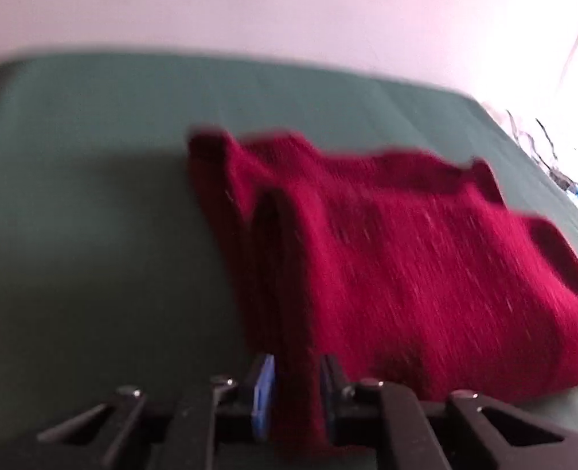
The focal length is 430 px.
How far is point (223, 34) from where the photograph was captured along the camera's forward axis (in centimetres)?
52.1

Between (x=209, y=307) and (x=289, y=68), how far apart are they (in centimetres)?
44.3

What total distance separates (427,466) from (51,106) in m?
0.427

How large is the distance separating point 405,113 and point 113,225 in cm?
43.5

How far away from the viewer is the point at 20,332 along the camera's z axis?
18.6cm

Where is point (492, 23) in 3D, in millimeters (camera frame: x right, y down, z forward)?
(347, -377, 611)

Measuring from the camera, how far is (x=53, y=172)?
28.7 centimetres

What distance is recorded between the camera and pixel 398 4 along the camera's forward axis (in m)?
0.559

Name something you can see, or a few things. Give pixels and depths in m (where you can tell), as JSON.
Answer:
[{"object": "dark red knit garment", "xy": [407, 268]}, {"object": "green table cover", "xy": [63, 222], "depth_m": 0.253}]

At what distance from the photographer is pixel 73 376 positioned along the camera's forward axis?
17.9cm

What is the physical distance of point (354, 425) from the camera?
9.0cm

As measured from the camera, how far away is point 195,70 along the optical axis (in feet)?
1.614

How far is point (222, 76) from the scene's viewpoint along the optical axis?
0.498 m

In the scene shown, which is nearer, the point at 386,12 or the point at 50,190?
the point at 50,190

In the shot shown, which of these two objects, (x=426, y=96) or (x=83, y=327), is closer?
(x=83, y=327)

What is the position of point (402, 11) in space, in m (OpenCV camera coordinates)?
(0.168, -0.345, 0.567)

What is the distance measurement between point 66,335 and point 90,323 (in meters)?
0.015

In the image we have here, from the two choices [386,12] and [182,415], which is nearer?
[182,415]
